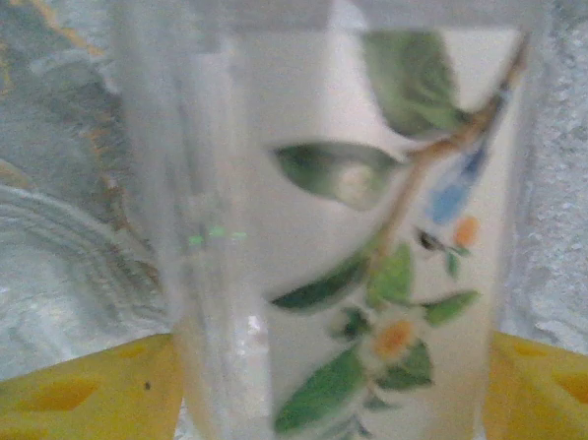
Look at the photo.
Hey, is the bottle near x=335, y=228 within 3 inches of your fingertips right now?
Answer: yes
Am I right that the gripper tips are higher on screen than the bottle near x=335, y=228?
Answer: no
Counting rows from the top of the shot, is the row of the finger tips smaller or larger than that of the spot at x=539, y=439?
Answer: smaller
